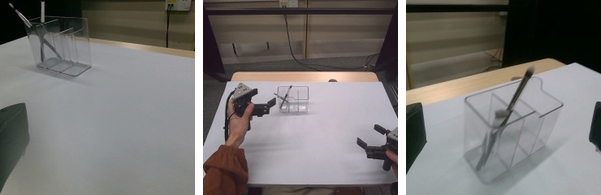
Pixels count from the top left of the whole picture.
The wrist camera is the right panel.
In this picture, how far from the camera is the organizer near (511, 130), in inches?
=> 7.4 inches
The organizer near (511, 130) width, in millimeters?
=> 146 millimeters
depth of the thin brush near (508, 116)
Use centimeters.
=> 19.7 centimeters
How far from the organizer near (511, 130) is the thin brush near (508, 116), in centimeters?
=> 1.7 centimeters
